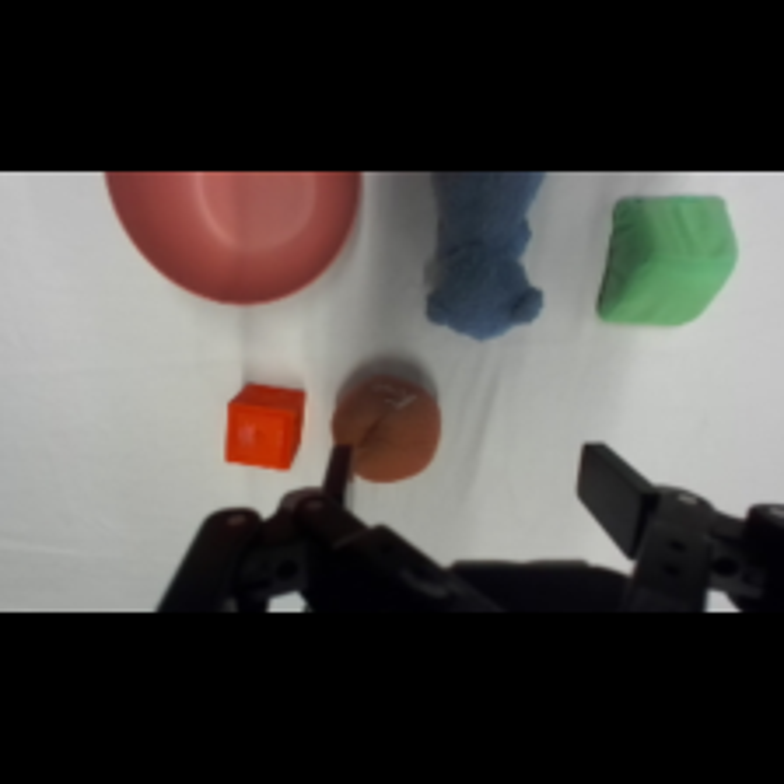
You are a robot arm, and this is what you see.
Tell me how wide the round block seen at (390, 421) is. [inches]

3.4 inches

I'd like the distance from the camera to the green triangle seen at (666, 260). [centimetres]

30.2 centimetres

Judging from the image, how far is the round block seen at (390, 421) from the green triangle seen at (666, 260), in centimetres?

23.2 centimetres

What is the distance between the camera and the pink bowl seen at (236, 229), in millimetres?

347 millimetres

